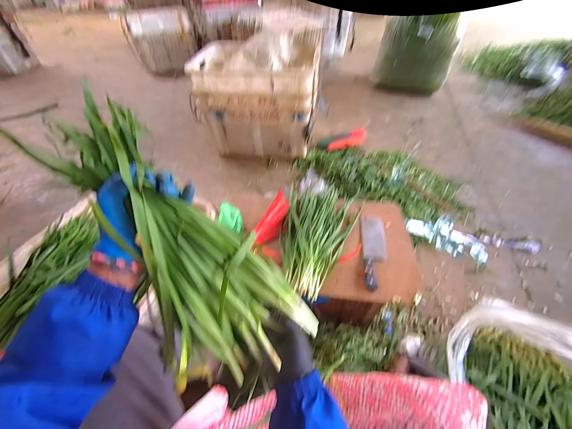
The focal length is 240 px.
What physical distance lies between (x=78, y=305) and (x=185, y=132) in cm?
188.9

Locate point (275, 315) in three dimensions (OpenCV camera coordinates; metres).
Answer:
(-0.016, 0.155, 0.375)

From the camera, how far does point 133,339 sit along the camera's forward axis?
0.453m

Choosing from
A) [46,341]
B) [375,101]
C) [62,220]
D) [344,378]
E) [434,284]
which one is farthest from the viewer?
[375,101]

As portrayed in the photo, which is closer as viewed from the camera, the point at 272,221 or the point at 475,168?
the point at 272,221

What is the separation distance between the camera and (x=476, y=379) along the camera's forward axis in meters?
0.495

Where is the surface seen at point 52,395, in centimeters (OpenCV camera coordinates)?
(-22.9, 17.8, 23.9)

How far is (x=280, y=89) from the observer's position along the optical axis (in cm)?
119.6

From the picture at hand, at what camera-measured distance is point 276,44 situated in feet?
4.485

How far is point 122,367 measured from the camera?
1.433 feet

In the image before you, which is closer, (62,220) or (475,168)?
(62,220)

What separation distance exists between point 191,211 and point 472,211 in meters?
1.350

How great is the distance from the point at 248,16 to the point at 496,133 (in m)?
2.127

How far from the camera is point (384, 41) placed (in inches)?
75.84

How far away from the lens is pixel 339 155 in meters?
1.474

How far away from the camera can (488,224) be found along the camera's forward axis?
112.1 centimetres

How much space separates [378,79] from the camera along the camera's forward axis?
81.07 inches

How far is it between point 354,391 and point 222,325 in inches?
13.23

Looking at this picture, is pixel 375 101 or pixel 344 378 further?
pixel 375 101

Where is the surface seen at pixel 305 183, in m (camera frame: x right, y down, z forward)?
(0.101, -0.163, 1.261)

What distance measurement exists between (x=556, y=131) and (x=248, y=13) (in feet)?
8.011

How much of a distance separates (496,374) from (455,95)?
2.216m

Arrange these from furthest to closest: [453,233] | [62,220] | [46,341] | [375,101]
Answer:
[375,101] > [453,233] > [62,220] > [46,341]
